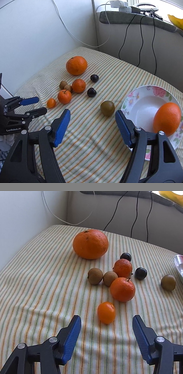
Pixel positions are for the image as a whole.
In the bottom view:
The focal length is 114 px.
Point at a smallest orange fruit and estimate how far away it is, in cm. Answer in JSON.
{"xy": [106, 315], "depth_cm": 13.6}
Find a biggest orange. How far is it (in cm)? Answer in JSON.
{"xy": [90, 244], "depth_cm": 19.4}
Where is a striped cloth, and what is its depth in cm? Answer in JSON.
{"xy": [34, 294], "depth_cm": 14.7}
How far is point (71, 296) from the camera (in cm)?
15.9
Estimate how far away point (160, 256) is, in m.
0.307
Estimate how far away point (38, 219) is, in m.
0.246
